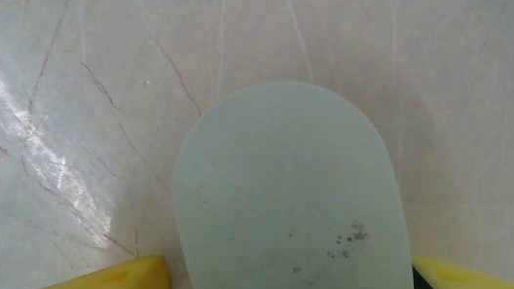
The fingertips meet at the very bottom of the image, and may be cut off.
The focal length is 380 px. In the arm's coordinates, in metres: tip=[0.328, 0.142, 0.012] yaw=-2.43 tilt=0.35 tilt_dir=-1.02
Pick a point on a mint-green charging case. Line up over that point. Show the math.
Mint-green charging case: pixel (291, 220)
Spot straight below the gripper: (282, 276)
Error right in the image ≈ 0.000 m
Error up in the image ≈ 0.022 m
Image right, in the arm's axes = (cos(yaw), sin(yaw)) = (cos(-2.43), sin(-2.43)) = (-0.757, -0.653)
Image up, in the arm's axes = (-sin(yaw), cos(yaw)) = (0.653, -0.757)
Move = error right × image right + error up × image up = 0.000 × (-0.757, -0.653) + 0.022 × (0.653, -0.757) = (0.014, -0.017) m
Target = tip + move = (0.328, 0.142) + (0.014, -0.017) = (0.342, 0.125) m
Distance to move = √(0.014² + (-0.017)²) = 0.022 m
Lined up before moving (within 0.02 m)? 0.022 ≥ 0.02, so no
